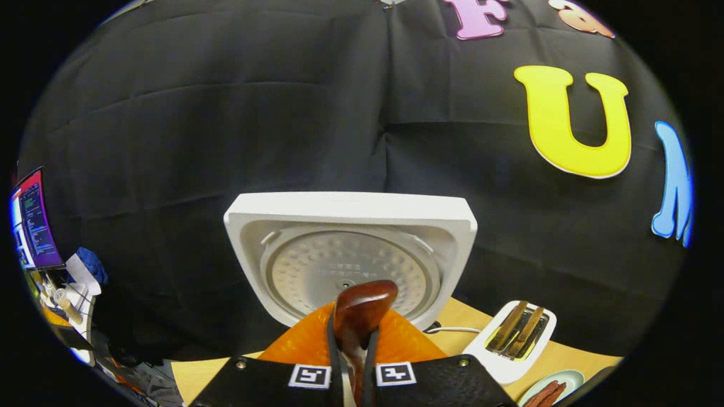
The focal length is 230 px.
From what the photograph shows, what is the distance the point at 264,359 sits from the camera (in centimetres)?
6.7

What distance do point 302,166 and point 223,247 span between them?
0.505 metres

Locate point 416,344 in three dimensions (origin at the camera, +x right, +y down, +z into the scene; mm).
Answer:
(26, 74, 85)

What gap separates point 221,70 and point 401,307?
95.8 cm

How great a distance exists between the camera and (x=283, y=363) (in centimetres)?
6.2

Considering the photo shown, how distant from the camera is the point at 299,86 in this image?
2.621 ft

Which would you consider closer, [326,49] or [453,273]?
[453,273]

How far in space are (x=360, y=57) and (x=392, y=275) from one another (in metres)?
0.862

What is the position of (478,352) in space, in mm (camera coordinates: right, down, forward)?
(166, 231, 220)

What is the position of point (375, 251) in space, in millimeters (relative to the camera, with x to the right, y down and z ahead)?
(12, 47, 195)

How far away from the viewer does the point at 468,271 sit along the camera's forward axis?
60.4cm

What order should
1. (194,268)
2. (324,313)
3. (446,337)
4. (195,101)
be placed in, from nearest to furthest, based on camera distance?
(324,313) → (446,337) → (195,101) → (194,268)

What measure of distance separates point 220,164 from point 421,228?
0.796m

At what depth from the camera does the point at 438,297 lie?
214 mm

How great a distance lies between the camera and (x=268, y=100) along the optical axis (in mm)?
749

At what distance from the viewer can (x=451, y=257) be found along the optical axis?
0.188m

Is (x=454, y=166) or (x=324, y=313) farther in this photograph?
(x=454, y=166)

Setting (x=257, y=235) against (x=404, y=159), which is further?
(x=404, y=159)

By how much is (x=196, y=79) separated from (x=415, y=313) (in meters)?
0.974

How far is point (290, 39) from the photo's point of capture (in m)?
0.688

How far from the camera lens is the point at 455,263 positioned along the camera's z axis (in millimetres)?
188

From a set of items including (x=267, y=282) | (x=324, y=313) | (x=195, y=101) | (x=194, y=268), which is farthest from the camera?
(x=194, y=268)

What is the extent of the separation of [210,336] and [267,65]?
1.453 meters
